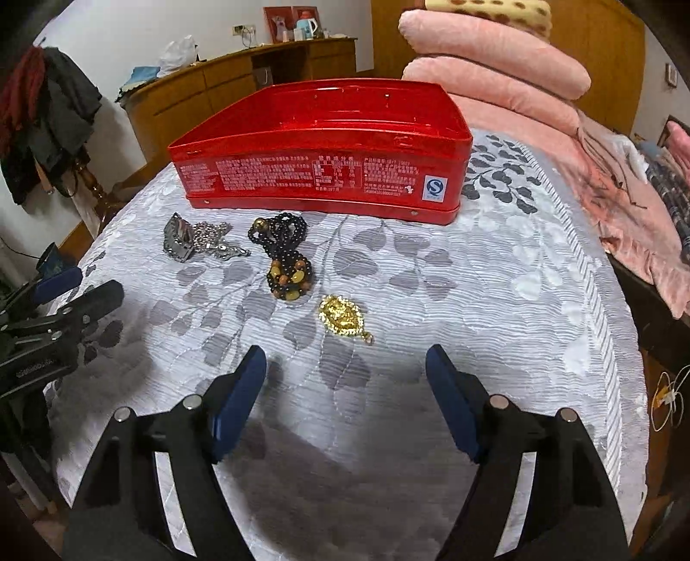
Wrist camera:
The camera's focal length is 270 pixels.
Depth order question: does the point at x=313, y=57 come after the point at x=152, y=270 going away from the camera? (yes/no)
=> yes
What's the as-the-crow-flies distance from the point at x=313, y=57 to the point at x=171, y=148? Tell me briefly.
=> 2.268 meters or so.
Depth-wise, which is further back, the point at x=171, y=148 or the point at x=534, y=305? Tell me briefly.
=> The point at x=171, y=148 lies farther out.
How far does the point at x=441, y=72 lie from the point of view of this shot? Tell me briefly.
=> Depth: 0.612 meters.
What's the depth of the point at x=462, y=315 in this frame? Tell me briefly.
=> Roughly 0.138 meters from the viewpoint.
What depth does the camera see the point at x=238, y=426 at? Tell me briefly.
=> 0.075 meters from the camera.
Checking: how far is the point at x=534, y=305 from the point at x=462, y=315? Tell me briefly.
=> Straight line: 0.054 meters.
